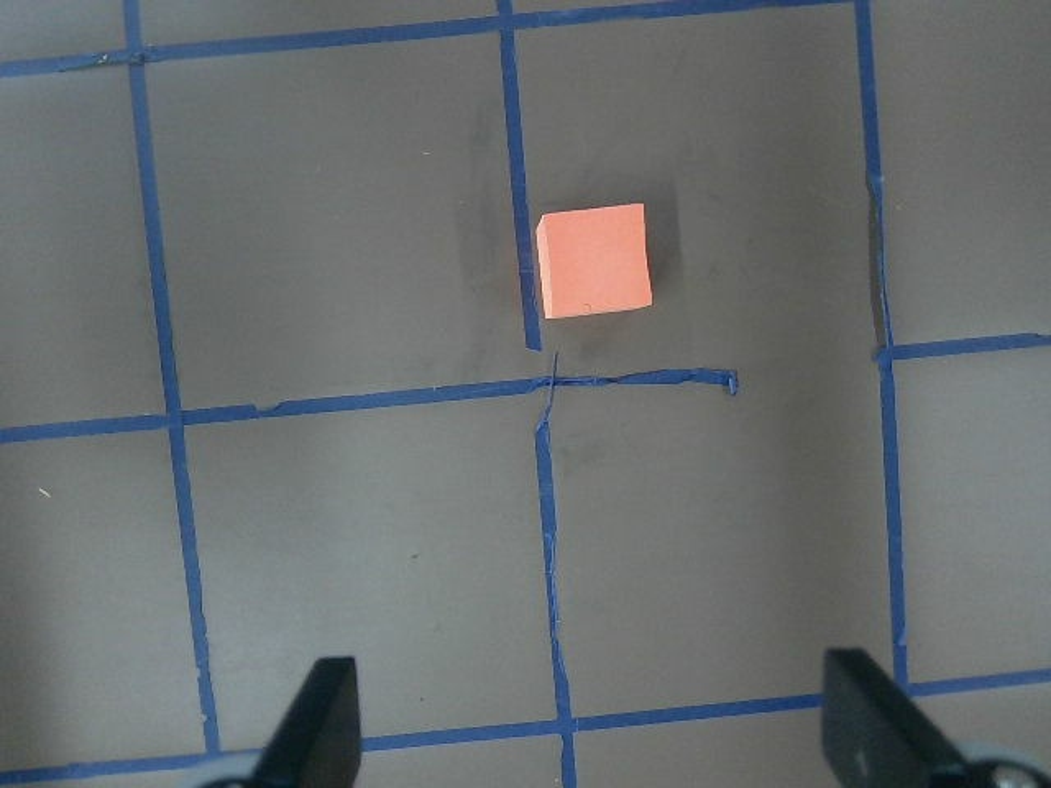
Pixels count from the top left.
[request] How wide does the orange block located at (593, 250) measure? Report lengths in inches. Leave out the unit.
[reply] 2.5
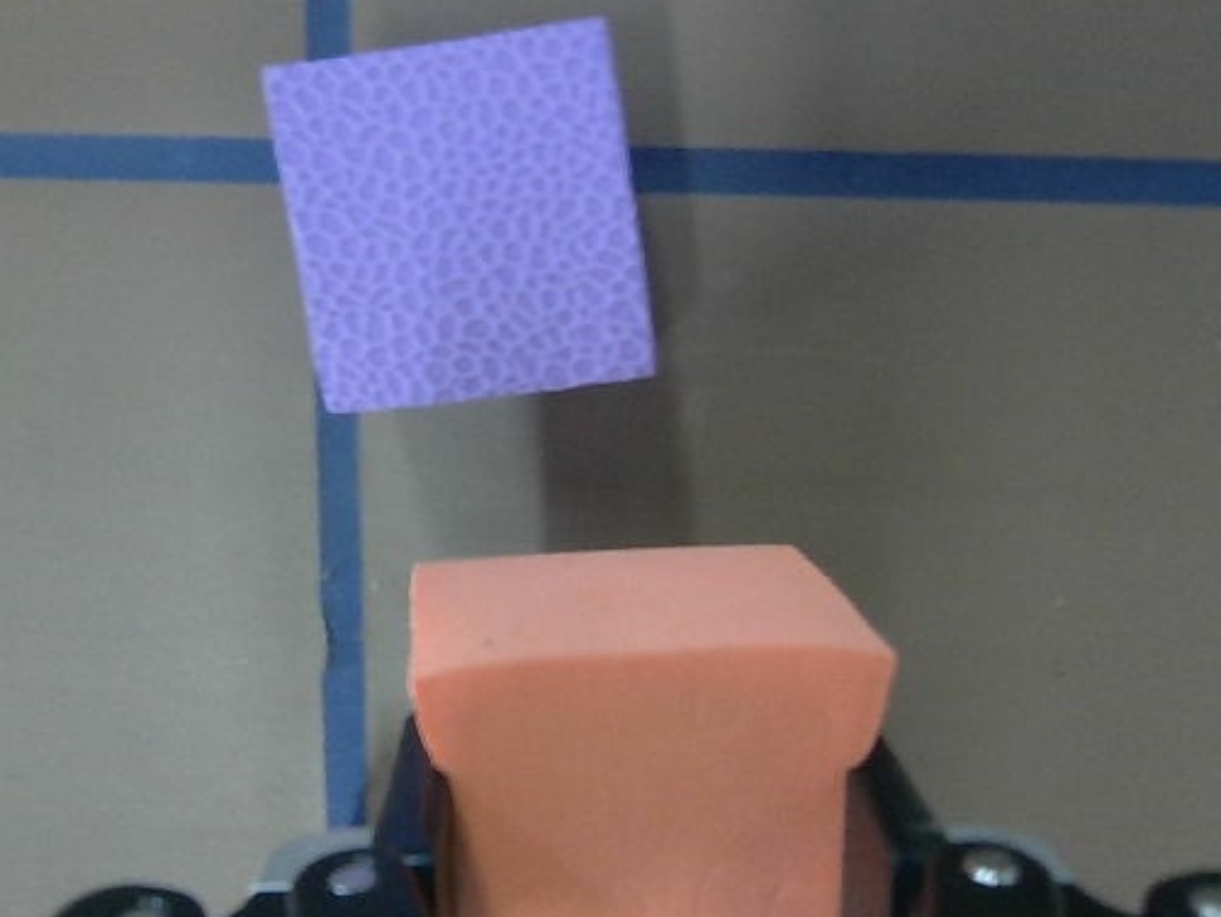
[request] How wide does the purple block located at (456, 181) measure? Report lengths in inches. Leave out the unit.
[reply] 2.2
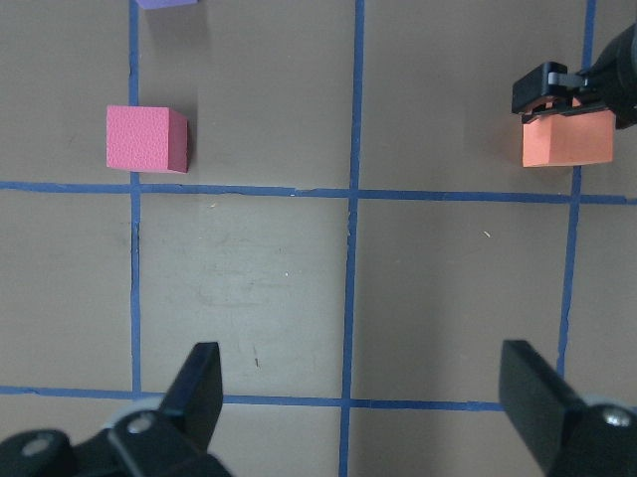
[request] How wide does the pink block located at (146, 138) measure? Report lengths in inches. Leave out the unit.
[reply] 3.0
